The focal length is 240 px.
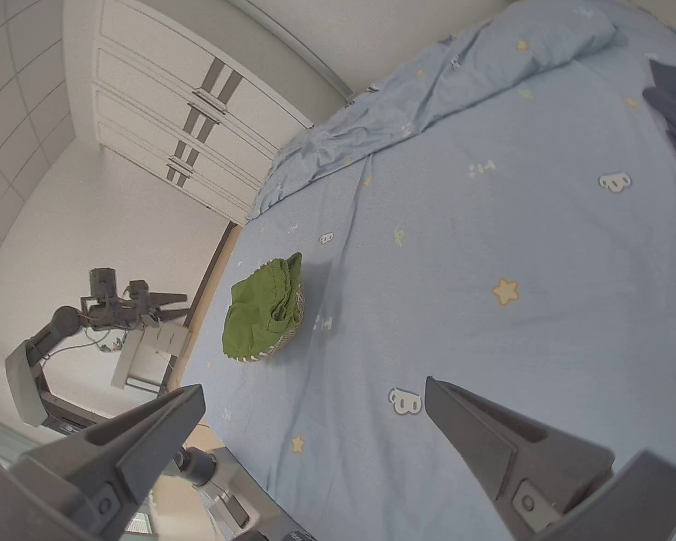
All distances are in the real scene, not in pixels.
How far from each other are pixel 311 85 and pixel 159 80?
3.146ft

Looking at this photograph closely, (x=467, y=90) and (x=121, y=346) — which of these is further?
(x=121, y=346)

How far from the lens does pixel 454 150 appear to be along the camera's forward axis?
458 mm

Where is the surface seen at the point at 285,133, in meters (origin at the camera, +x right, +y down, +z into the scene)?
(-0.298, -0.832, 1.303)

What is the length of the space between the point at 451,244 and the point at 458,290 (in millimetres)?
83

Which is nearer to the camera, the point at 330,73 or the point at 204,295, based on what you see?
the point at 330,73

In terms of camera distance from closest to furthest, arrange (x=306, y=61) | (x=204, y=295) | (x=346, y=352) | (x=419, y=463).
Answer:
1. (x=419, y=463)
2. (x=346, y=352)
3. (x=306, y=61)
4. (x=204, y=295)

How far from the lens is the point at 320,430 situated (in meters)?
0.370

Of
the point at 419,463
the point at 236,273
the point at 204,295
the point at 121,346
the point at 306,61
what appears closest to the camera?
the point at 419,463

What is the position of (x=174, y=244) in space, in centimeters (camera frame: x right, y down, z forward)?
(-220.6, -35.3, 277.6)

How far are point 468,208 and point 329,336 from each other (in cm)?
34.7

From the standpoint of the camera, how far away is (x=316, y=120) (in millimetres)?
1228

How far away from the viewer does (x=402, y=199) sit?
1.664ft

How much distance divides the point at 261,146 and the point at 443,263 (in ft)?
4.879

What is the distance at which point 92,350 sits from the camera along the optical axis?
1.919 meters

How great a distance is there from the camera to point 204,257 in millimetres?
3085

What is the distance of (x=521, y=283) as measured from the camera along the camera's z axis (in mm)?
276

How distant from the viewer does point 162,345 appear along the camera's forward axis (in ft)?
8.262

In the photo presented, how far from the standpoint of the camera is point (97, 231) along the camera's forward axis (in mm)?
2059

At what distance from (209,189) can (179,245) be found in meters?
1.371

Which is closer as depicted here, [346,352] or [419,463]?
[419,463]

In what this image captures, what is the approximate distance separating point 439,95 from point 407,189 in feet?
0.930

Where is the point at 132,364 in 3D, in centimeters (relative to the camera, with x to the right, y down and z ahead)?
(-263.7, 123.7, 228.6)
